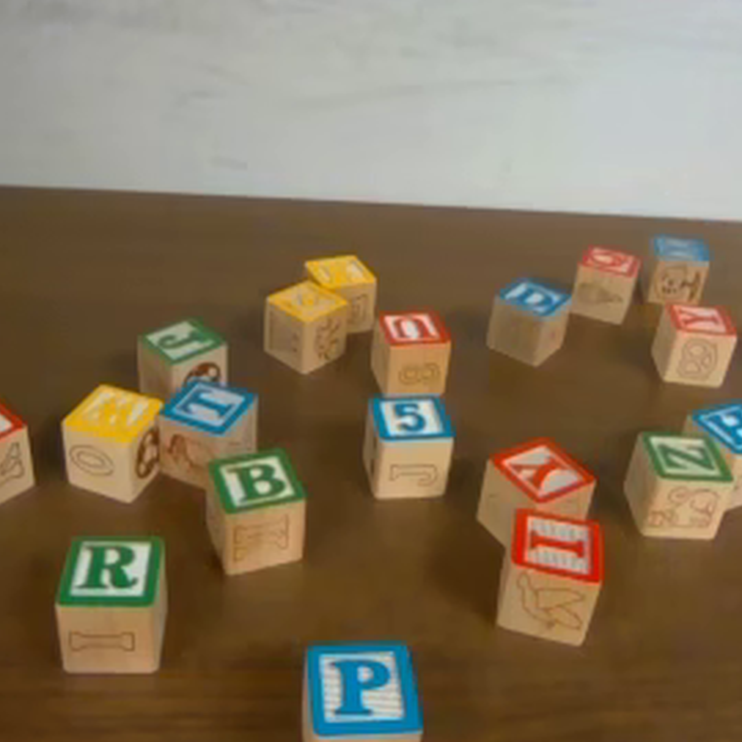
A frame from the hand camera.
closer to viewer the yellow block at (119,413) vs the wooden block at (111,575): wooden block
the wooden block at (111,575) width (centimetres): 3.3
